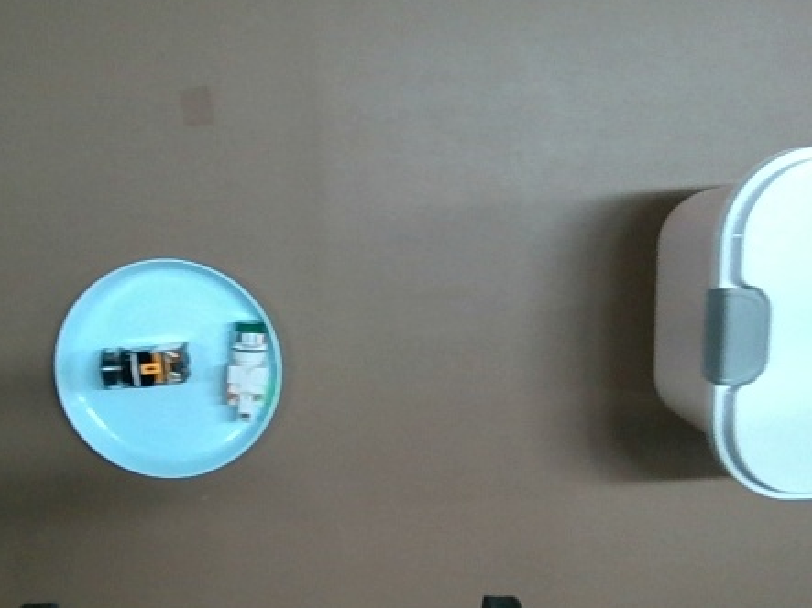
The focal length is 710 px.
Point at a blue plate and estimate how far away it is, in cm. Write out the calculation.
Pixel: (171, 431)
Opposite edges: (88, 288), (247, 448)
Size in the image = √((247 − 88)² + (448 − 288)²) = 226 px
Real size ≈ 18.7 cm
Distance = focal length × real size ÷ size in the image = 710 × 18.7 ÷ 226 = 58.7 cm
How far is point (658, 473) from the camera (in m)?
0.64
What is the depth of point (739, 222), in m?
0.45
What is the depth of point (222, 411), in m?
0.61
